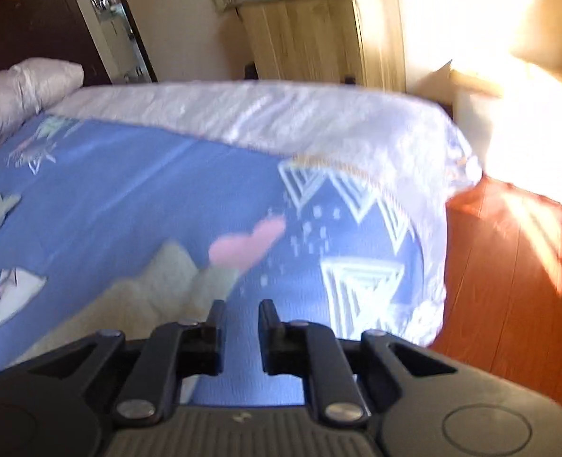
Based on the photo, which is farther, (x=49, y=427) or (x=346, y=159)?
(x=346, y=159)

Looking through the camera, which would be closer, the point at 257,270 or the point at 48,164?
the point at 257,270

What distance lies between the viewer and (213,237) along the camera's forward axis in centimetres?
23.1

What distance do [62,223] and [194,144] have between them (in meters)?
0.156

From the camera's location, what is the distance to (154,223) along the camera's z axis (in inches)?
10.22

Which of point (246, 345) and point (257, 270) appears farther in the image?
point (257, 270)

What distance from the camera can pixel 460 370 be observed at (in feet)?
0.220

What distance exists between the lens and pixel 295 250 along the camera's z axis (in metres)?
0.204

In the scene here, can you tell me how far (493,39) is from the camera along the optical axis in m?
0.812

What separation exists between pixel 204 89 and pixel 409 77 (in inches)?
36.63

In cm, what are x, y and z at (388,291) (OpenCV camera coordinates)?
(6.4, 3.6, 19.8)

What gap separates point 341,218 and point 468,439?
0.580ft

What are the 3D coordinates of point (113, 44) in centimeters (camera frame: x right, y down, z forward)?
(-121.6, -138.8, 215.8)

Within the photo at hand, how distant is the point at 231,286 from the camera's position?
0.194 meters

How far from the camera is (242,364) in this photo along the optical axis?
6.23 inches

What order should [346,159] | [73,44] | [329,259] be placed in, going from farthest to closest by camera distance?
[73,44], [346,159], [329,259]

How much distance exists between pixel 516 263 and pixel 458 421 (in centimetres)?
84.6

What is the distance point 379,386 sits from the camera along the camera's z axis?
7.2 centimetres

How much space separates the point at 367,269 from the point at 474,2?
3.411ft

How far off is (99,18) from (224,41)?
4.386 ft

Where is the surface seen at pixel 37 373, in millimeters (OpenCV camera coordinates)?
(-53, 33, 59)

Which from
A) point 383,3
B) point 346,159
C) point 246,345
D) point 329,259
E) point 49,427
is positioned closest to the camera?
point 49,427

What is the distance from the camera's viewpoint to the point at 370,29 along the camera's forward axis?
84.3 centimetres
